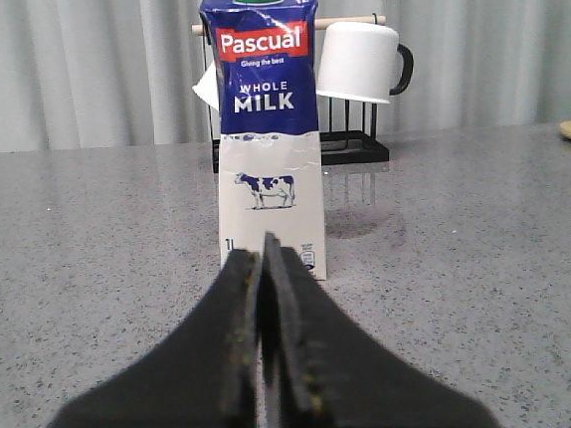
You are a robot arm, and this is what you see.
the cup at (360, 50) width across:
9 cm.
camera-to-cup at (360, 50) distance:
56 cm.
